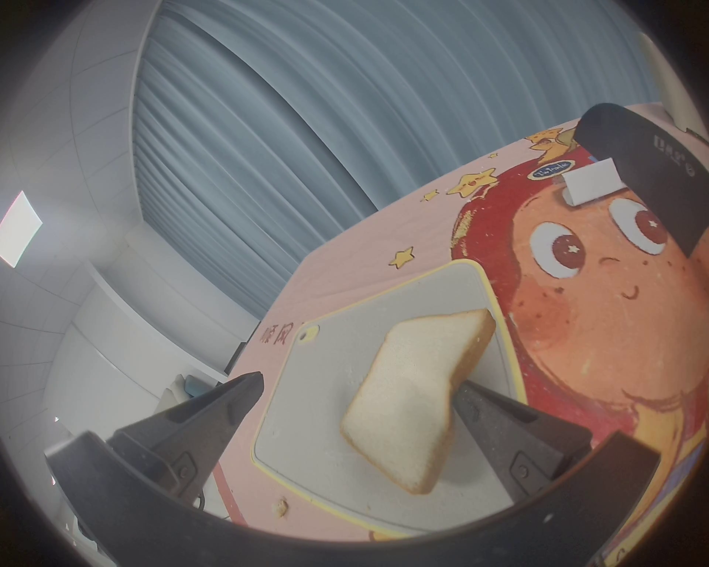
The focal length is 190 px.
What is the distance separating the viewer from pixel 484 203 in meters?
0.188

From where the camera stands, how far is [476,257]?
0.150m

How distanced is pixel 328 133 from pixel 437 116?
1.470 ft

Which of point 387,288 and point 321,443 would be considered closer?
point 321,443

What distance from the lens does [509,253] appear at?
4.99 inches

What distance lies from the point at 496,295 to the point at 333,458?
16.4cm

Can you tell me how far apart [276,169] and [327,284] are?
0.971m

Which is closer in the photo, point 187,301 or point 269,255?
point 269,255

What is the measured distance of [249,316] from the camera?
3.197 m

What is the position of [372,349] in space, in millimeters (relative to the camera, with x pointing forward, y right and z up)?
(160, 15, -57)

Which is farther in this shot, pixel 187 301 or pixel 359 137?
pixel 187 301

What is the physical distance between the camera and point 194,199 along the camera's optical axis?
1343 millimetres

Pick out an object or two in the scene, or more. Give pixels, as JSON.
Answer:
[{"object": "white label", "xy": [590, 181]}]

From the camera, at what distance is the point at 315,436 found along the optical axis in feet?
0.431

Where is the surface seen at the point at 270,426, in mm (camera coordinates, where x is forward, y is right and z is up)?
(173, -95, -160)

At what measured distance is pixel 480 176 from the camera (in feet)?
0.756

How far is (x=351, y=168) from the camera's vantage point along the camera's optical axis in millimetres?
782

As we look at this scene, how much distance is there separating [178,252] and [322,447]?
3782mm
